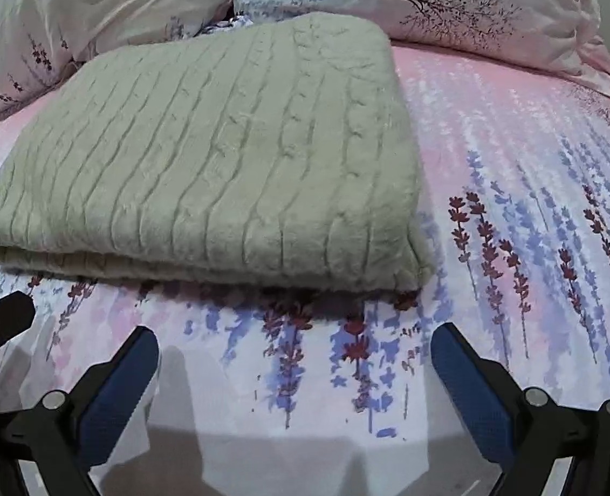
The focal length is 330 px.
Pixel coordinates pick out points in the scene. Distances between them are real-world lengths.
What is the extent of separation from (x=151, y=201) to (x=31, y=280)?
0.110 metres

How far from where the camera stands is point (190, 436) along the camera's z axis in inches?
3.75

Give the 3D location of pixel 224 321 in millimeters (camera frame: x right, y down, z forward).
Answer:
(-31, 28, 122)

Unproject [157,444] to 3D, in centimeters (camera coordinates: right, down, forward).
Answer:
(-5.1, 6.9, 9.3)

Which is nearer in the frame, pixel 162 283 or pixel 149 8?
pixel 162 283

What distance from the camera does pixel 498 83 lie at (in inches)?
9.13

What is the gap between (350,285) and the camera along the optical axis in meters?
0.109

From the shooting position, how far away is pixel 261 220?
0.097 m

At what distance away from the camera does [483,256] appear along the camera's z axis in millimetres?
134

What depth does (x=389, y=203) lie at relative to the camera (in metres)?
0.090

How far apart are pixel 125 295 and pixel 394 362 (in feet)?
0.373

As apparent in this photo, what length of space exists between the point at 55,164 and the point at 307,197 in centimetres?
11.6

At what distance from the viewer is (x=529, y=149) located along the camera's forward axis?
179mm

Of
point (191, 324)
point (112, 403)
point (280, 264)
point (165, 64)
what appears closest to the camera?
point (112, 403)

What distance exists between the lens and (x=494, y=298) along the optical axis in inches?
4.78

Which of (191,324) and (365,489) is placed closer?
(365,489)

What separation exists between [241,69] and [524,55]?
0.294 meters

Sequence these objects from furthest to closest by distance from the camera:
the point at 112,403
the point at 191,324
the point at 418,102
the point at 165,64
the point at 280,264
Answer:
the point at 418,102 > the point at 165,64 > the point at 191,324 > the point at 280,264 > the point at 112,403

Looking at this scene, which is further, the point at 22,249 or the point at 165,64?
the point at 165,64

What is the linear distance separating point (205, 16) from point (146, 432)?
361 mm

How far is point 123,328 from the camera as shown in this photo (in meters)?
0.121

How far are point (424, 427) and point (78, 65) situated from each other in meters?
0.476

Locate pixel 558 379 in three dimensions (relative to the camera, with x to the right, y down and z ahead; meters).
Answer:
(0.102, 0.054, 0.097)
